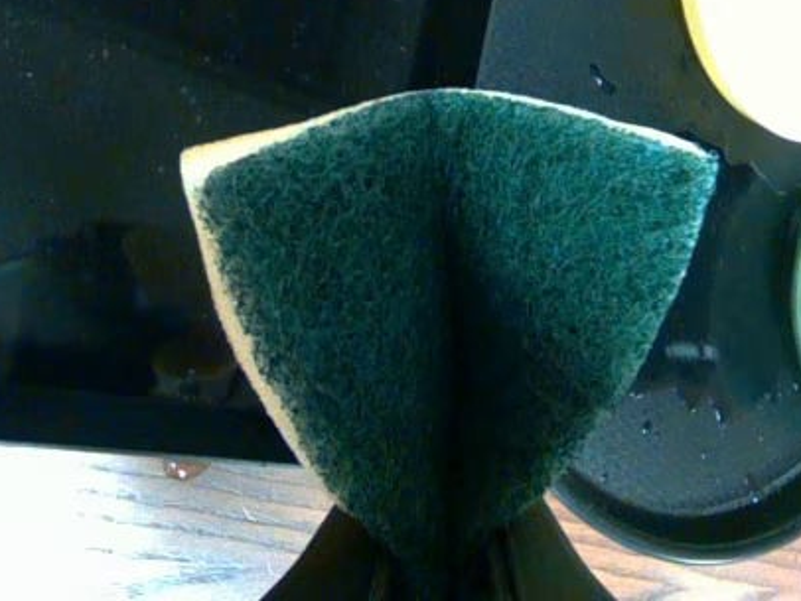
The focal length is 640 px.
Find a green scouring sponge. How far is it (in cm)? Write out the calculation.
Position in the image: (446, 229)
Edge pixels: (272, 414), (576, 111)
Size in the image = √((576 − 272)² + (414 − 111)²) = 429 px
Real size ≈ 4.8 cm
Distance = focal length × real size / size in the image = 640 × 4.8 / 429 = 7.2 cm
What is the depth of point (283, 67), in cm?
22.6
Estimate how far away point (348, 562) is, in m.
0.071
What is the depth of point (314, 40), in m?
0.231
